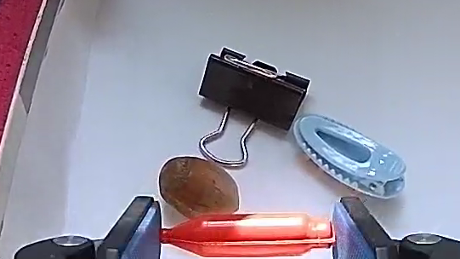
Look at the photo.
If the red translucent tube got shoved toward the light blue hair clip near (x=348, y=157), would it move to the right from the camera's view?
[a] yes [b] no
a

In the camera image, which way should you move to go from the light blue hair clip near (x=348, y=157) toward the black binder clip near (x=252, y=87), left or right?
[a] right [b] left
b

Turn the image a quarter turn counterclockwise. Which of the black binder clip near (x=252, y=87) or the brown nut near (x=196, y=187) would then be further right?
[a] the brown nut [b] the black binder clip
a

